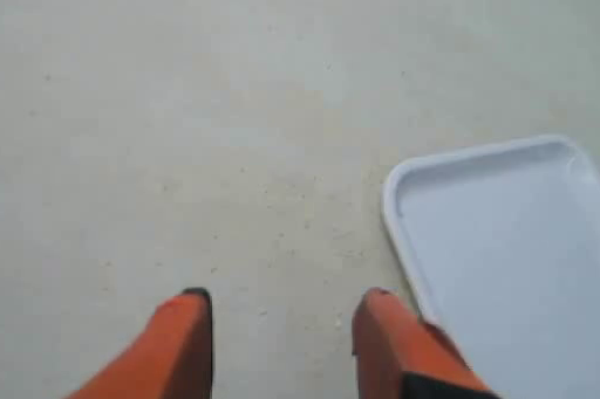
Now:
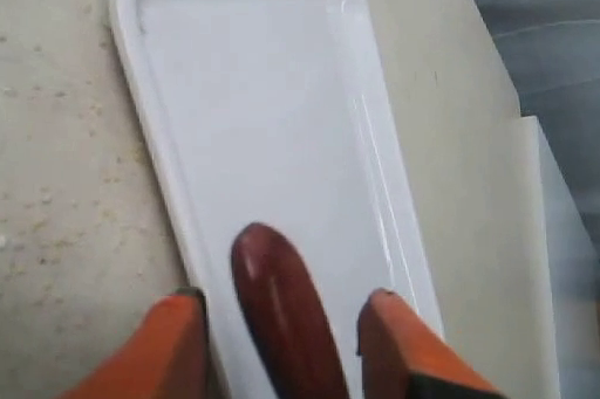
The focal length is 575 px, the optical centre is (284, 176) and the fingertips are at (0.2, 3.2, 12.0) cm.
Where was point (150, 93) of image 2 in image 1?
[403, 248]
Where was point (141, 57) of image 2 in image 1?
[400, 230]
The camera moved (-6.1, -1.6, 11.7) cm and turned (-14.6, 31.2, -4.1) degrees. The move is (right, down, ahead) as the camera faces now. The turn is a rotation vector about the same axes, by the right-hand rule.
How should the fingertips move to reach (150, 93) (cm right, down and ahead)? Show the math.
Match in image 1: (403, 248)
Lens distortion: small
Corrected for the turn = (403, 248) rotated by (14.6, -31.2, 4.1) degrees = (78, 94)
Parallax in x = 78 - 150 = -72 px
Pixels from centre = 78 - 284 = -206 px
Depth = (focal length * move right - pixels from centre * move ahead) / parallax = (575 * (-6.1) - (-206) * 11.7) / (-72) = (-3507.5 - (-2410.2)) / (-72) = -1097.3 / (-72) = 15.2 cm
Right of the camera = (x - centre x) * depth / focal length = (150 - 284) * 15.2 / 575 = -3.5 cm
Down from the camera = (y - centre y) * depth / focal length = (93 - 176) * 15.2 / 575 = -2.2 cm
Offset = (right, down, depth) - fingertips = (-3.5, -2.2, 15.2) - (0.2, 3.2, 12.0) = (-3.7, -5.4, 3.2) cm
Between the fingers? no
